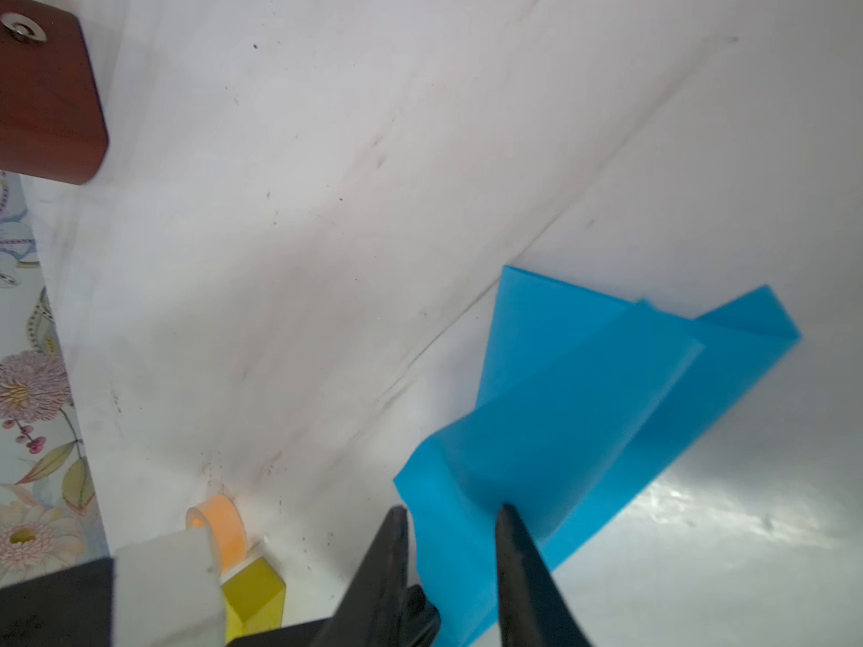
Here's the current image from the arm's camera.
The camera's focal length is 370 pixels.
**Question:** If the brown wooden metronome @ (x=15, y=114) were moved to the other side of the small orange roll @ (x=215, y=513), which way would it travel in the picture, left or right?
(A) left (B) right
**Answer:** B

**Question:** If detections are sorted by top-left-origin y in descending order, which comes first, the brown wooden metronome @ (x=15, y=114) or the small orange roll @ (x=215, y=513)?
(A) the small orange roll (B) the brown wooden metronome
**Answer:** A

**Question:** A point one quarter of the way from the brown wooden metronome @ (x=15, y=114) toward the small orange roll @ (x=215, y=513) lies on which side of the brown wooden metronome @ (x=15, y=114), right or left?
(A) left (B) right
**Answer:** B

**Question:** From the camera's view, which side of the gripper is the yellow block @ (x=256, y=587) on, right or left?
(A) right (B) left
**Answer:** B

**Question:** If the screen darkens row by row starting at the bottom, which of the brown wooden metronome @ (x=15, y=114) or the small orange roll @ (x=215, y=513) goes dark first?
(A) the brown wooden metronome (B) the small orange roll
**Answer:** B

